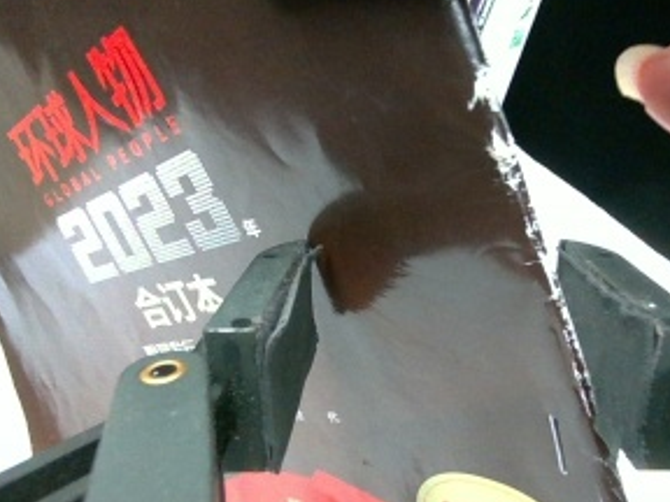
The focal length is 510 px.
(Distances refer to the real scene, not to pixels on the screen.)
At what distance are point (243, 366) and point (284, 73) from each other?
0.225 ft

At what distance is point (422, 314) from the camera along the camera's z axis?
112mm

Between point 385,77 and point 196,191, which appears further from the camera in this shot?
point 196,191

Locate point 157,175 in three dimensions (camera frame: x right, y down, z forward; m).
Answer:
(-0.050, -0.022, 0.150)

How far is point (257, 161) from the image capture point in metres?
0.127

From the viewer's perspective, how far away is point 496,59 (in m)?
0.203

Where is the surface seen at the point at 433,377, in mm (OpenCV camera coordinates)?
(23, 29, 115)

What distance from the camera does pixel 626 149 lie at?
1.421 ft

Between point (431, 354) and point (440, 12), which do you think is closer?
point (440, 12)

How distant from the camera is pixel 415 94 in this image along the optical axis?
0.097m

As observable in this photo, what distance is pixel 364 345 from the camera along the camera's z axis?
125 millimetres

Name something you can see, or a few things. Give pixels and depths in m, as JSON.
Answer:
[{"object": "glossy dark cover", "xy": [252, 115], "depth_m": 0.123}]

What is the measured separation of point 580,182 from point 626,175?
0.046m

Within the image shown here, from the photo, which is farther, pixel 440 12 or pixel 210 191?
pixel 210 191

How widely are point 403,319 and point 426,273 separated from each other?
0.014 metres

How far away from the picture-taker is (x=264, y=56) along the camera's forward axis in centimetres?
11.6

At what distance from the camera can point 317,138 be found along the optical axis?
4.50 inches

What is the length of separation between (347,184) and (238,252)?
0.138 feet
